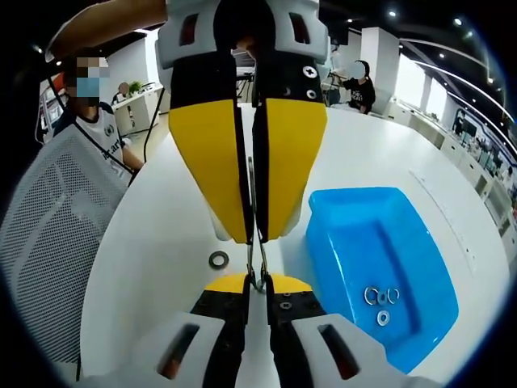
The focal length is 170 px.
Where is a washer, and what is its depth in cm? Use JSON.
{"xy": [219, 259], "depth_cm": 15.0}
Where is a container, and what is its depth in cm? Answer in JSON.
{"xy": [404, 234], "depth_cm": 13.5}
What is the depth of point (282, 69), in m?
0.046
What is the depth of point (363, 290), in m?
0.120
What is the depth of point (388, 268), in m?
0.132
